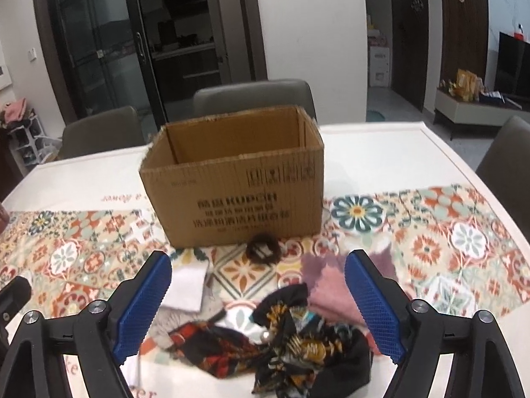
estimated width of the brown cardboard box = 22.5 centimeters
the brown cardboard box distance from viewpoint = 30.8 centimeters
